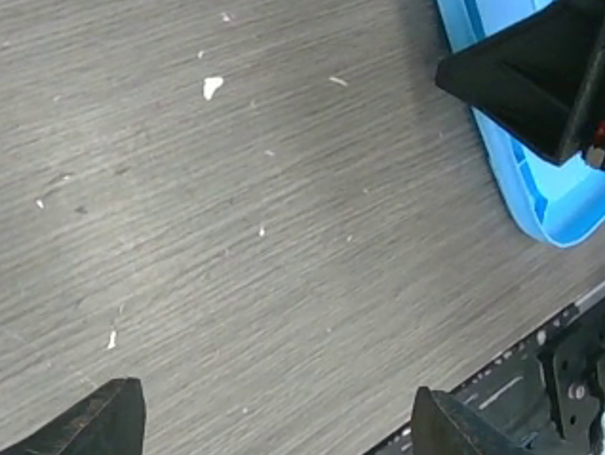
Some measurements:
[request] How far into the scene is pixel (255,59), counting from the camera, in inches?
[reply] Looks like 12.3 in.
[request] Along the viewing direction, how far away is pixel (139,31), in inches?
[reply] It's about 11.1 in away.
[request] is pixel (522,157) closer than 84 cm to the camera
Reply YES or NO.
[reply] YES
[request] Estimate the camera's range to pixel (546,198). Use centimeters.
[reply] I'd say 43.6 cm.
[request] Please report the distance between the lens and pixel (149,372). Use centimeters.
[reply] It's about 29.2 cm away.
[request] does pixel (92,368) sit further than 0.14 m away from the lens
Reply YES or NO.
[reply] YES
